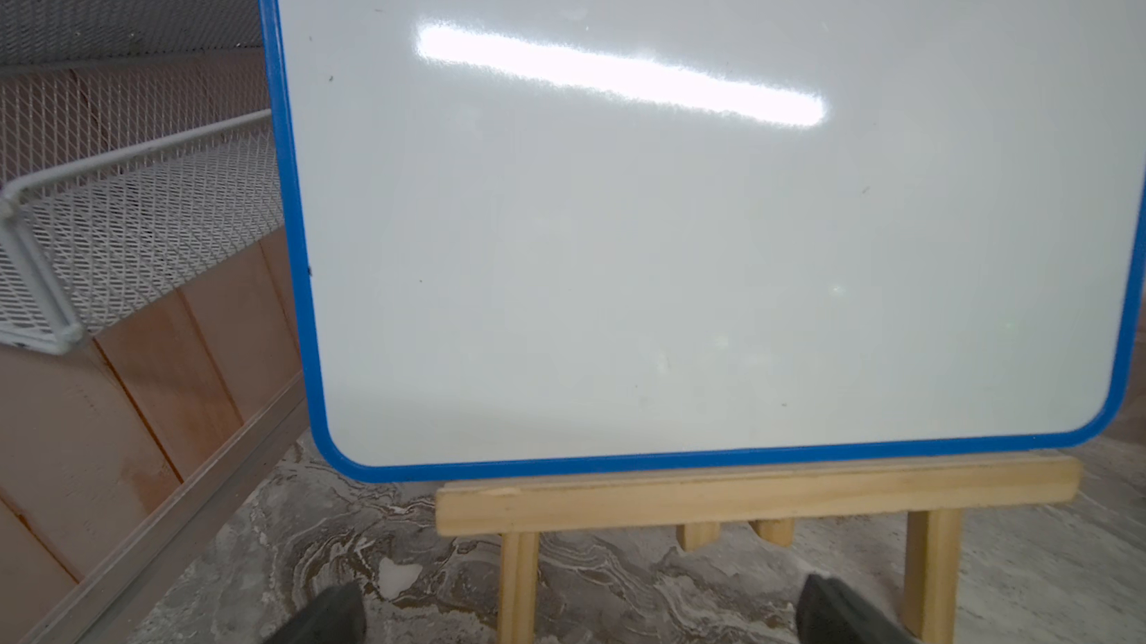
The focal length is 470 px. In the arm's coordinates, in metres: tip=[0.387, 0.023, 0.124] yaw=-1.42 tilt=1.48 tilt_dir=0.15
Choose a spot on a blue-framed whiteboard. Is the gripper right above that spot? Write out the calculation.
Blue-framed whiteboard: pixel (720, 184)
Where the gripper would land: below the picture
Offset right in the picture ≈ 0.039 m
Offset up in the picture ≈ 0.079 m
Picture right, in the arm's axes = (cos(yaw), sin(yaw)) = (cos(-1.42), sin(-1.42)) = (0.150, -0.989)
Picture up, in the arm's axes = (-sin(yaw), cos(yaw)) = (0.989, 0.150)
Move = offset right · picture right + offset up · picture up = 0.039 · (0.150, -0.989) + 0.079 · (0.989, 0.150) = (0.084, -0.027) m
Goal = tip + move = (0.387, 0.023) + (0.084, -0.027) = (0.471, -0.004) m
Length of the move = √(0.084² + (-0.027)²) = 0.088 m
Lined up (within 0.02 m)? 0.088 ≥ 0.02, so no
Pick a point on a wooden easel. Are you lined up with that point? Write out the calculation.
Wooden easel: pixel (928, 488)
Where the gripper would land: below the picture
Offset right in the picture ≈ 0.113 m
Offset up in the picture ≈ 0.049 m
Picture right, in the arm's axes = (cos(yaw), sin(yaw)) = (cos(-1.42), sin(-1.42)) = (0.150, -0.989)
Picture up, in the arm's axes = (-sin(yaw), cos(yaw)) = (0.989, 0.150)
Move = offset right · picture right + offset up · picture up = 0.113 · (0.150, -0.989) + 0.049 · (0.989, 0.150) = (0.065, -0.104) m
Goal = tip + move = (0.387, 0.023) + (0.065, -0.104) = (0.452, -0.081) m
Length of the move = √(0.065² + (-0.104)²) = 0.123 m
Lined up (within 0.02 m)? 0.123 ≥ 0.02, so no
